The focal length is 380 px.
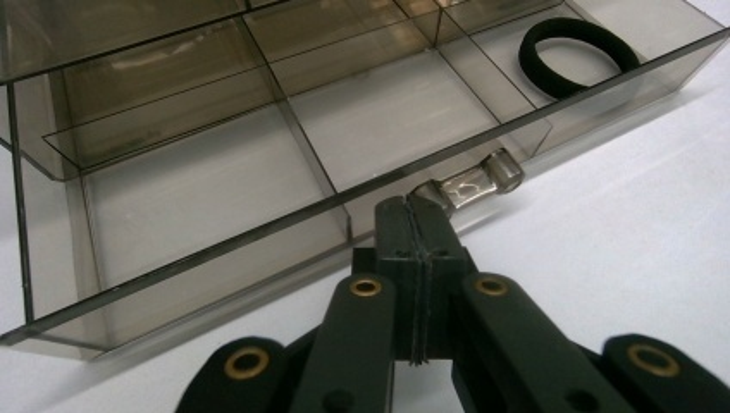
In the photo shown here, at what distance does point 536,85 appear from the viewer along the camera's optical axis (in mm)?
153

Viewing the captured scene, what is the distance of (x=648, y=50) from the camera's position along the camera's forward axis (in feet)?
0.553

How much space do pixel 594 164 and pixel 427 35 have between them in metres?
0.091

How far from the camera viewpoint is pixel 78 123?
0.473 feet

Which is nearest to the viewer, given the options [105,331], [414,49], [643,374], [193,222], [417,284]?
[643,374]

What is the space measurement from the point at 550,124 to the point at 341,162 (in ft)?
0.236

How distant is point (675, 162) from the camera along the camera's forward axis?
0.452 feet

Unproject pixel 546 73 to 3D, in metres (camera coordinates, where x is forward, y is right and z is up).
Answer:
(0.148, 0.072, 0.053)

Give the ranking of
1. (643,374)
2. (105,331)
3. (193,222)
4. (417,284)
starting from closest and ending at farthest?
1. (643,374)
2. (417,284)
3. (105,331)
4. (193,222)

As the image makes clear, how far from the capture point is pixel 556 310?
0.111m

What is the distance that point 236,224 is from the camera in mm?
127

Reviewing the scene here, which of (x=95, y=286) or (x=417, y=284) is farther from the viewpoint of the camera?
(x=95, y=286)

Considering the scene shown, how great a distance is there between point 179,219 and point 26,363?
0.185 ft

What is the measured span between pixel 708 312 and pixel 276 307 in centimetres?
12.9

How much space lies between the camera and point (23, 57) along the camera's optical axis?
10.3 cm

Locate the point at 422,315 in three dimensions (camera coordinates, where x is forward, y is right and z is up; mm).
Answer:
(74, 11, -22)

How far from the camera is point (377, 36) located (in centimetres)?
17.0

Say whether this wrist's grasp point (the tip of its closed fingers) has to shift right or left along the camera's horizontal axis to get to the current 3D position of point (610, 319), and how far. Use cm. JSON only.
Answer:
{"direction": "right", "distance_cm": 6.3}

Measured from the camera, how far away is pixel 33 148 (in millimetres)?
119

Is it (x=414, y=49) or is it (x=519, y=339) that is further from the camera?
(x=414, y=49)

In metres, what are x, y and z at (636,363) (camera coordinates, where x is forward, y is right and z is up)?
(0.053, 0.038, -0.022)

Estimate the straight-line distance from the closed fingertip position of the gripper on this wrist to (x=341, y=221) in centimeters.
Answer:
2.3

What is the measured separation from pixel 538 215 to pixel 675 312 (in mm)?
47

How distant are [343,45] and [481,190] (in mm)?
98

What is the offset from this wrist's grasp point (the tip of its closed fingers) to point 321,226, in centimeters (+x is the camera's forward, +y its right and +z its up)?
(-1.8, -2.1, 0.2)

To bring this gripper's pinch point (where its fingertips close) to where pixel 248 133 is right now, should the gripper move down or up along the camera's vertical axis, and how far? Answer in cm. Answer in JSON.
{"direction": "up", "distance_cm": 3.6}
